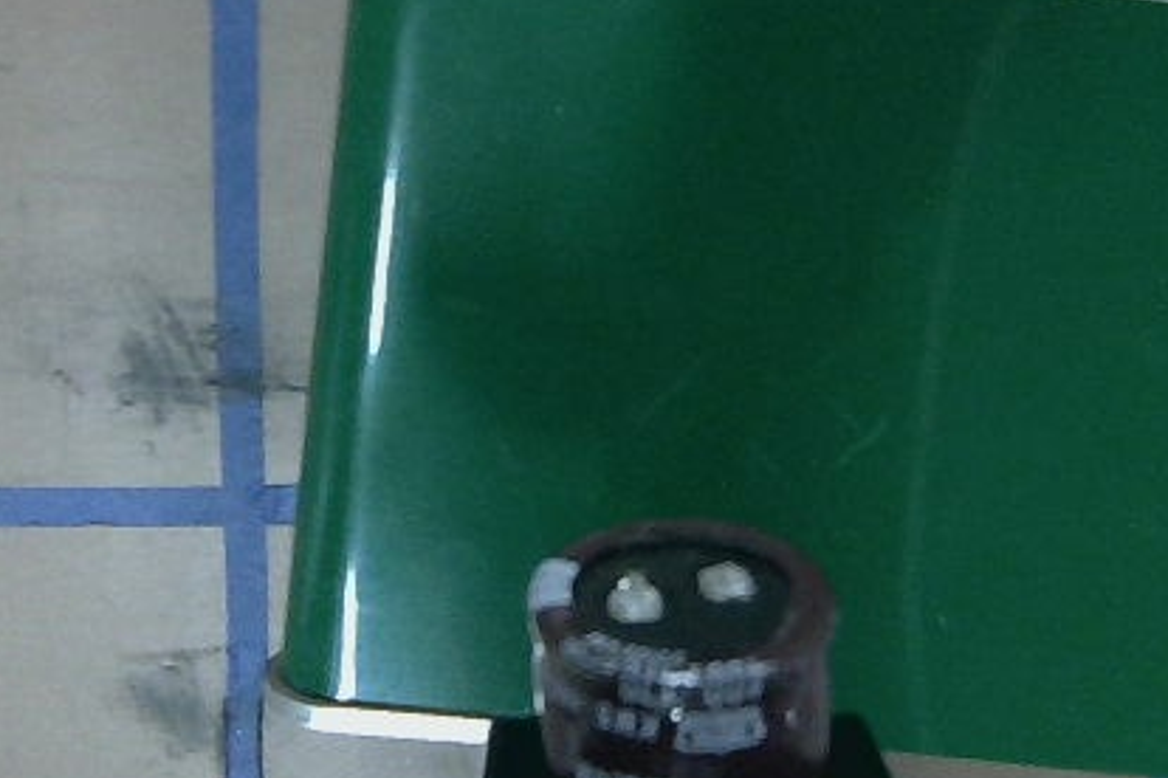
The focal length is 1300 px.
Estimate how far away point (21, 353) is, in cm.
29.6
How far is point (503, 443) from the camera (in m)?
0.229
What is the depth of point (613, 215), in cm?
22.2
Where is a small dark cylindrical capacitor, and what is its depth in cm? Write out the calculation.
Position in the image: (681, 632)
Edge pixels: (548, 761), (822, 761)
Size in the image = 822 - 548 = 274 px
Actual size ≈ 2.7 cm
Depth = focal length · actual size / size in the image = 1300 · 2.7 / 274 = 12.8 cm
